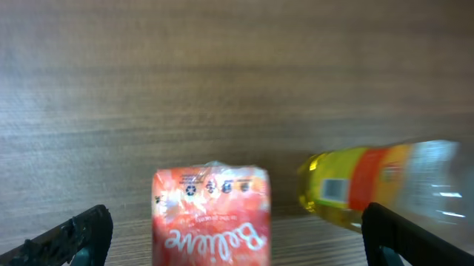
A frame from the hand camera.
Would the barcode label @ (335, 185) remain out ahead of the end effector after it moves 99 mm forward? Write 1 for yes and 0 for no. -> 0
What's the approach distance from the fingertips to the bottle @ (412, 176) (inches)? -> 0.9
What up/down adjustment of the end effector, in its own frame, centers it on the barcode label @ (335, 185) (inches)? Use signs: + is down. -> 1.5
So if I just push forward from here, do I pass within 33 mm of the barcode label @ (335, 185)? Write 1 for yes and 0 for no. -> 0
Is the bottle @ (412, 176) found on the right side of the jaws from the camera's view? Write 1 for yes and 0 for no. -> 1
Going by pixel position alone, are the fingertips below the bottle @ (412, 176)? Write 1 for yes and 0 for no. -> 1
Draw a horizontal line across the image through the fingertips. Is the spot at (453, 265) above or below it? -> below
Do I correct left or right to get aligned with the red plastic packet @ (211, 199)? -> left
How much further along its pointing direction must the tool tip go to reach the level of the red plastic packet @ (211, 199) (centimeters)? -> 1.3
